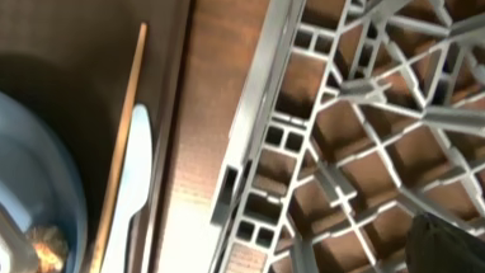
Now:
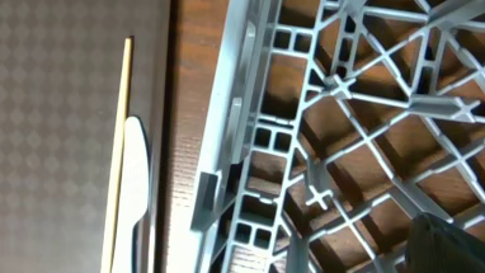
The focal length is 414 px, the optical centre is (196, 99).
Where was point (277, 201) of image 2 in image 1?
[283, 201]
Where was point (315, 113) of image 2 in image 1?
[327, 116]
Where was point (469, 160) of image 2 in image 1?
[476, 174]
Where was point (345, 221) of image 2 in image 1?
[351, 225]
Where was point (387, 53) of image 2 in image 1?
[408, 63]
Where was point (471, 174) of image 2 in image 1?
[477, 188]
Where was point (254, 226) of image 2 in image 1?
[258, 225]
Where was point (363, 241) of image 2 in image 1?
[366, 246]
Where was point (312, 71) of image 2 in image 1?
[331, 74]
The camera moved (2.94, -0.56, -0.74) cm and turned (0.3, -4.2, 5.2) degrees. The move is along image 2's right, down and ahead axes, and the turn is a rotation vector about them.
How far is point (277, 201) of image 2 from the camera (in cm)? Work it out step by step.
Same point in image 1: (283, 201)
Lens distortion: small
Corrected for the turn = (283, 201) rotated by (-0.3, 4.2, -5.2) degrees = (325, 195)
Disparity in x = 325 - 277 = 48 px
Pixels from centre = 325 - 196 = 129 px
Depth = (focal length * move right - pixels from centre * move ahead) / disparity = (414 * 2.94 - 129 * (-0.74)) / 48 = (1217.16 - (-95.46)) / 48 = 1312.62 / 48 = 27.3 cm
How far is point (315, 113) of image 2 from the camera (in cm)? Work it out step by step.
Same point in image 1: (327, 116)
Lens distortion: small
Corrected for the turn = (327, 116) rotated by (-0.3, 4.2, -5.2) degrees = (362, 105)
Disparity in x = 362 - 315 = 47 px
Pixels from centre = 362 - 196 = 166 px
Depth = (focal length * move right - pixels from centre * move ahead) / disparity = (414 * 2.94 - 166 * (-0.74)) / 47 = (1217.16 - (-122.84)) / 47 = 1340 / 47 = 28.5 cm
